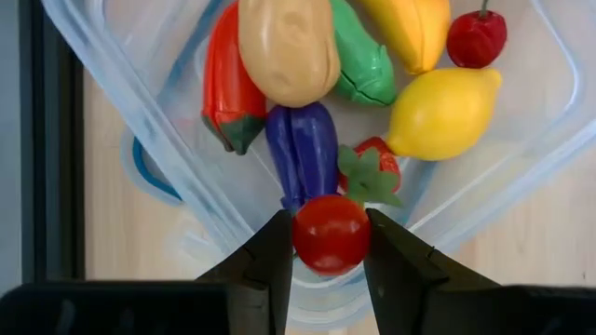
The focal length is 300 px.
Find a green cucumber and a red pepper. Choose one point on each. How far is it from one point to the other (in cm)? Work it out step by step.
Green cucumber: pixel (362, 60), depth ≈ 14.0 cm
Red pepper: pixel (223, 88), depth ≈ 13.1 cm
Difference across the image ≈ 6.4 cm
Depth difference = 14.0 - 13.1 = 0.9 cm
Straight-line distance = sqrt(difference across the image^2 + depth difference^2) = sqrt(6.4^2 + 0.9^2) = 6.5 cm
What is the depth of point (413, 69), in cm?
15.0
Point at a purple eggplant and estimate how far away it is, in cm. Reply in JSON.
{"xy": [303, 148], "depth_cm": 13.4}
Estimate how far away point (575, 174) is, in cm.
19.1
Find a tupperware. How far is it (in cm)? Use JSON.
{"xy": [140, 106], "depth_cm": 16.6}
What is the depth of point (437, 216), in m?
0.18
